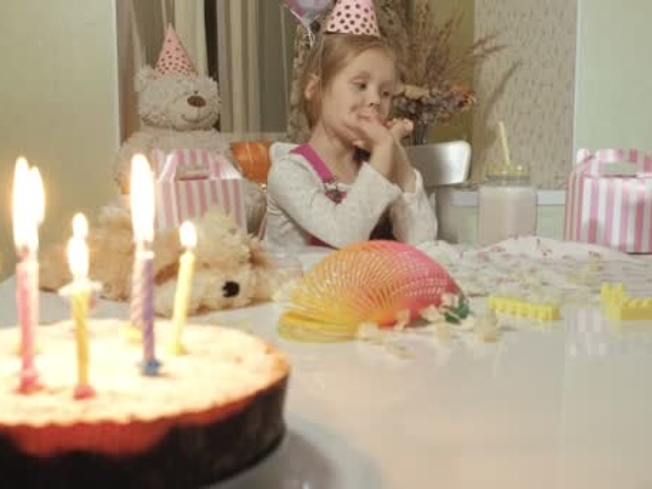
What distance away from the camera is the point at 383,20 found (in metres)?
2.30

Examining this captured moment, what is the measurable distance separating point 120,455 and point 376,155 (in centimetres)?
126

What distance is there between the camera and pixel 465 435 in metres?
0.49

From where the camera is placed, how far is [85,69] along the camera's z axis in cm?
207

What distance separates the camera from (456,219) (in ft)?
7.33

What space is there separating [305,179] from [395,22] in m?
0.93

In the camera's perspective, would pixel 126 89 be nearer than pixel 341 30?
No

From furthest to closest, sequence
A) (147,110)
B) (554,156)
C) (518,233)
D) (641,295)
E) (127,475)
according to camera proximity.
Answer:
(554,156) > (147,110) > (518,233) > (641,295) > (127,475)

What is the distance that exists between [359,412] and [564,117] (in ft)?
5.78

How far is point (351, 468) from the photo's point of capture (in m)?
0.44

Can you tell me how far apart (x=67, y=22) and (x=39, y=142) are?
30 cm

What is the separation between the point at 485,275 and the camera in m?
1.06

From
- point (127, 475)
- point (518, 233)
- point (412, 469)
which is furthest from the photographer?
point (518, 233)

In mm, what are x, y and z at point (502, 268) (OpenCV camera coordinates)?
(235, 31, 1127)

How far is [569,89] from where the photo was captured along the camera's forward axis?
211 cm

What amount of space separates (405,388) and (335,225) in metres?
0.87

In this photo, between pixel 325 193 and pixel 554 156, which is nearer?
pixel 325 193

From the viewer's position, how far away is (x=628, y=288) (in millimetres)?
1012

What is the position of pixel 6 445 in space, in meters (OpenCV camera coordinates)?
(-0.13, 0.08, 0.34)

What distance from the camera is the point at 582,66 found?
2078 millimetres

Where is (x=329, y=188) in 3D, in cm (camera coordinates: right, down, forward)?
(1, -11, 159)

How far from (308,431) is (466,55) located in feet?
6.36

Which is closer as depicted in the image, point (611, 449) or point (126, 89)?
point (611, 449)
